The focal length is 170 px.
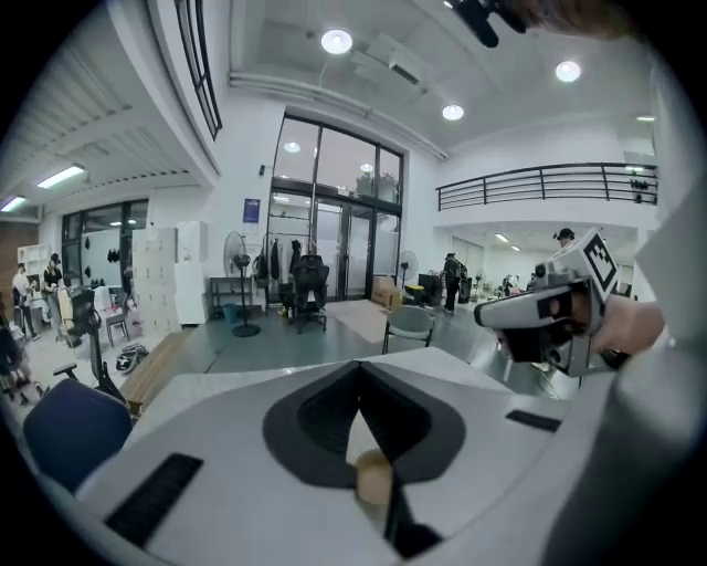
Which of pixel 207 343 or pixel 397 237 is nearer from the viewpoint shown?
pixel 207 343

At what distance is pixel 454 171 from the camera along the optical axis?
409.3 cm

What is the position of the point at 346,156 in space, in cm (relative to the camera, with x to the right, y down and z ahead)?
(-23.5, -310.4, 354.8)

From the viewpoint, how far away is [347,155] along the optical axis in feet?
11.67

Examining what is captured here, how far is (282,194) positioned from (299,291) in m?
2.21

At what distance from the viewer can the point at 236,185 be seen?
239.0 centimetres

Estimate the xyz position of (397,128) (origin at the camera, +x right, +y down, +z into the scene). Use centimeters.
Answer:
(109.1, -404.2, 340.5)

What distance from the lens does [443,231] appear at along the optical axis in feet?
16.99

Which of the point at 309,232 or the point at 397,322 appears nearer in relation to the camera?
the point at 397,322

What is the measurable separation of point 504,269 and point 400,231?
4025 mm

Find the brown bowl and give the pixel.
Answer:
[375,478]

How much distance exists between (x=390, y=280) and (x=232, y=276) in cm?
343.4

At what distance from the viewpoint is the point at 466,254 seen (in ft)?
19.28

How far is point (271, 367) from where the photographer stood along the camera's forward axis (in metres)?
1.50

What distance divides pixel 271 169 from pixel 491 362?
15.983ft

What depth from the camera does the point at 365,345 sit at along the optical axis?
2.14 m

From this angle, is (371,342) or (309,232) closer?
(371,342)

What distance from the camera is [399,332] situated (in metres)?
1.55
